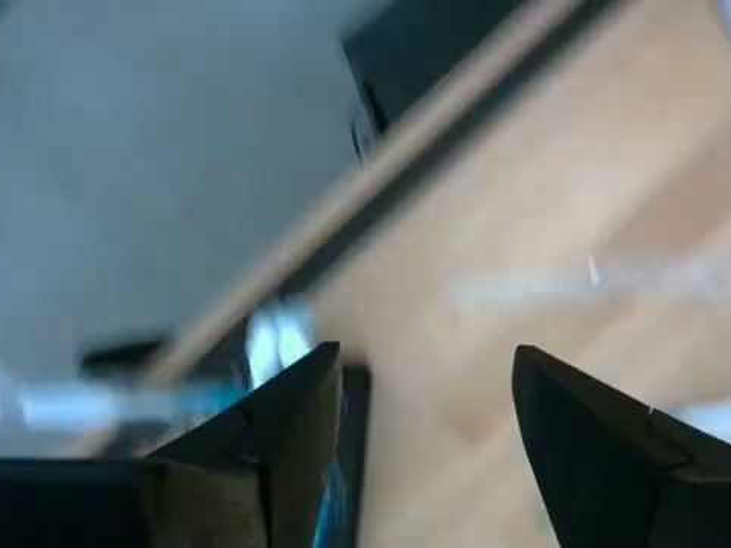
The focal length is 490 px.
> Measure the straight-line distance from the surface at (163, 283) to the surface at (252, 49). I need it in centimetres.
The vector from the surface at (163, 283) to the surface at (252, 49) has a length of 61 centimeters.
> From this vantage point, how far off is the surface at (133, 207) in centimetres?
From where the picture was taken, the surface at (133, 207) is about 123 centimeters away.
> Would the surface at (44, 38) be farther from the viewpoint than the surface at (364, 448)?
yes
